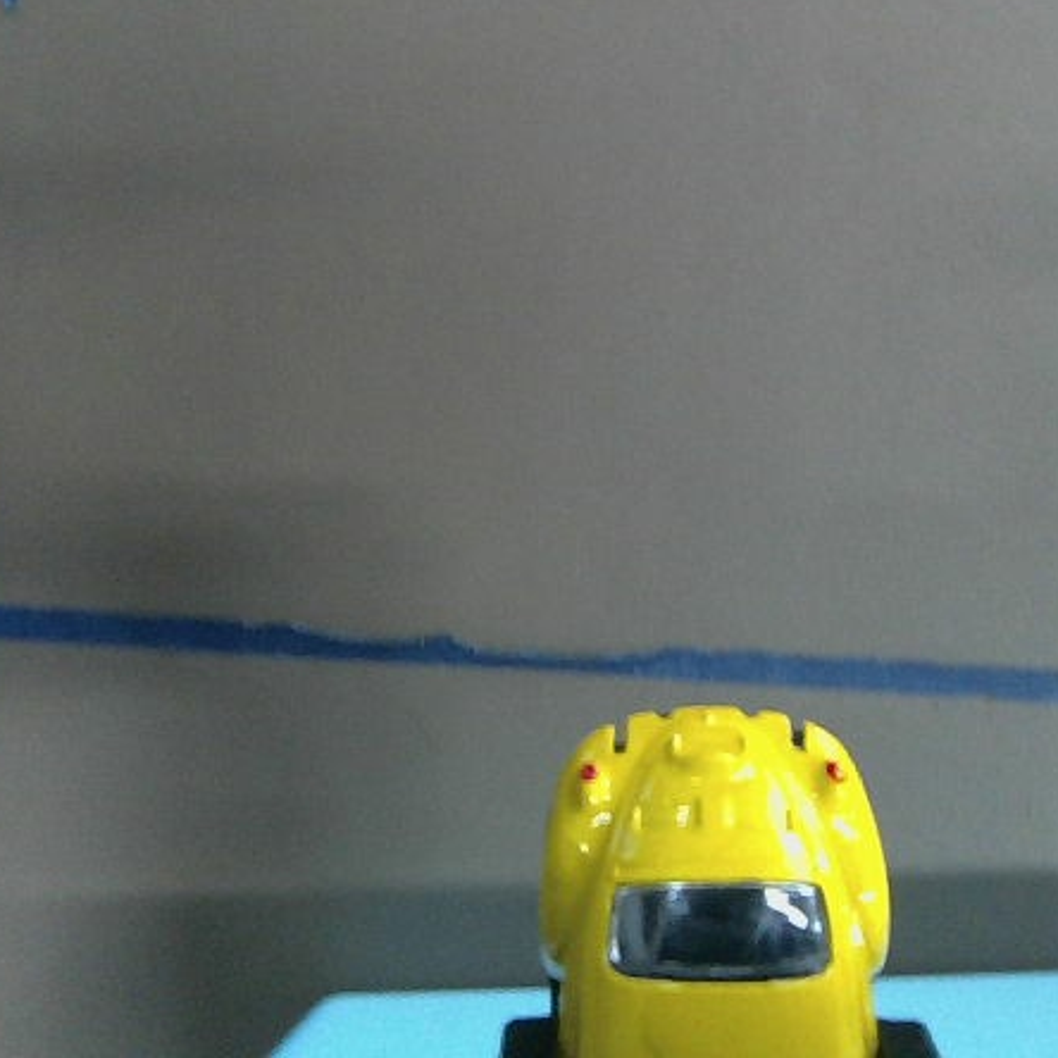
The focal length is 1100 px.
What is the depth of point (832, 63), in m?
0.319
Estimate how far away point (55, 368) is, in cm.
31.7
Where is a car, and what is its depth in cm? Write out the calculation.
Pixel: (713, 890)
Edges: (544, 881), (887, 881)
Span in pixels = 887 − 544 = 343 px
Actual span ≈ 4.6 cm
Depth = focal length × actual span / span in pixels = 1100 × 4.6 / 343 = 14.8 cm
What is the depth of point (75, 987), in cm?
31.3
